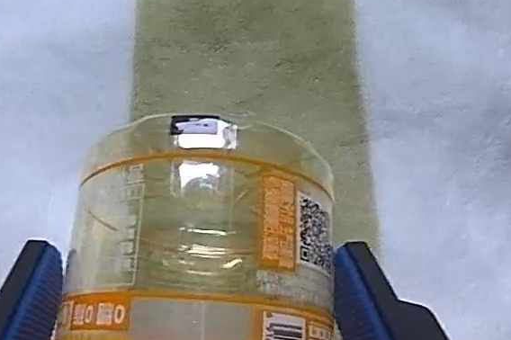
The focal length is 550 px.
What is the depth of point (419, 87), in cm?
16.0
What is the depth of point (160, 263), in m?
0.095
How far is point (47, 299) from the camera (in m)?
0.102
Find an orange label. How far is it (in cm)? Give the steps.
Pixel: (279, 192)
Edges: (278, 269), (280, 175)
Span in pixels = √((280 − 278)² + (269 − 175)²) = 94 px
Actual span ≈ 1.8 cm
Distance from the camera = focal length × actual span / span in pixels = 550 × 1.8 / 94 = 10.5 cm
